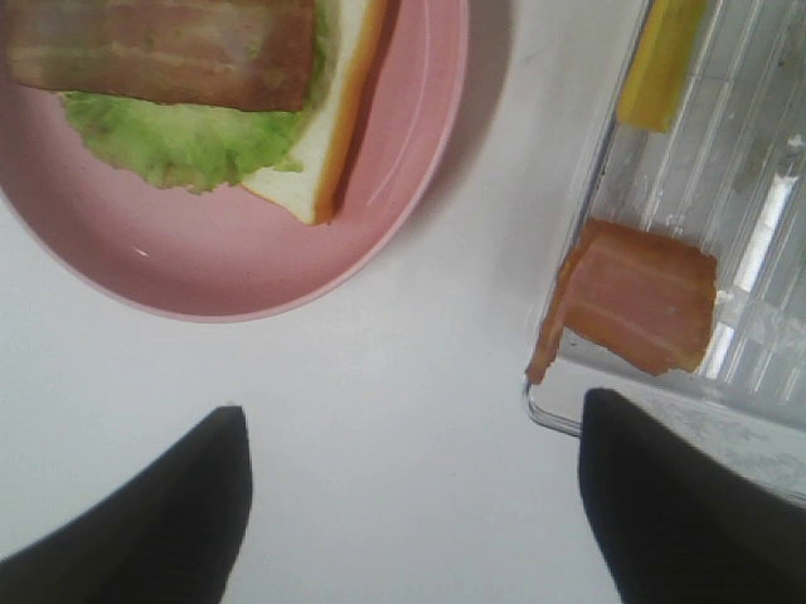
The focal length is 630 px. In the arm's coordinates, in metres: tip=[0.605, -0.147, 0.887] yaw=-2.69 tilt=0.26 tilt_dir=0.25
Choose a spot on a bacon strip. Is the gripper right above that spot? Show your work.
Bacon strip: at (635, 297)
Spot straight below the gripper: (499, 269)
Gap right in the image ≈ 0.051 m
Gap up in the image ≈ -0.003 m
Image right, in the arm's axes = (cos(yaw), sin(yaw)) = (cos(-2.69), sin(-2.69)) = (-0.900, -0.436)
Image up, in the arm's axes = (-sin(yaw), cos(yaw)) = (0.436, -0.900)
Move = gap right · image right + gap up · image up = 0.051 · (-0.900, -0.436) + (-0.003) · (0.436, -0.900) = (-0.047, -0.020) m
New position = tip + move = (0.605, -0.147) + (-0.047, -0.020) = (0.558, -0.167) m
Distance to move = √((-0.047)² + (-0.020)²) = 0.051 m
Lined up (within 0.02 m)? 0.051 ≥ 0.02, so no
